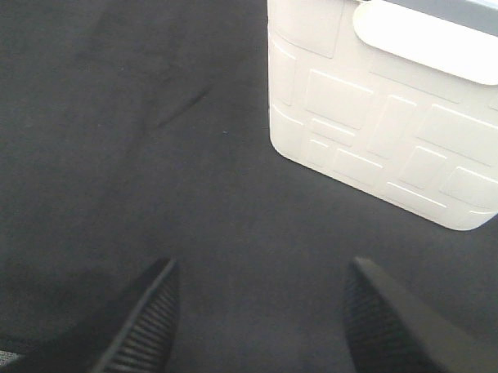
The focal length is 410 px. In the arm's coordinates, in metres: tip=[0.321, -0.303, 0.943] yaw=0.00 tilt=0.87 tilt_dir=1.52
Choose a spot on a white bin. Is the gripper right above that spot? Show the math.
White bin: pixel (392, 122)
Going straight down, the gripper lands at: (236, 361)
Error right in the picture ~ 0.099 m
Error up in the picture ~ 0.141 m
Picture right, in the arm's axes = (cos(yaw), sin(yaw)) = (cos(0.00), sin(0.00)) = (1.000, 0.000)
Picture up, in the arm's axes = (-sin(yaw), cos(yaw)) = (0.000, 1.000)
Move = error right * picture right + error up * picture up = 0.099 * (1.000, 0.000) + 0.141 * (0.000, 1.000) = (0.099, 0.141) m
Goal = tip + move = (0.321, -0.303) + (0.099, 0.141) = (0.420, -0.162) m
Distance to move = sqrt(0.099**2 + 0.141**2) = 0.172 m
Lined up (within 0.02 m)? 0.172 >= 0.02, so no
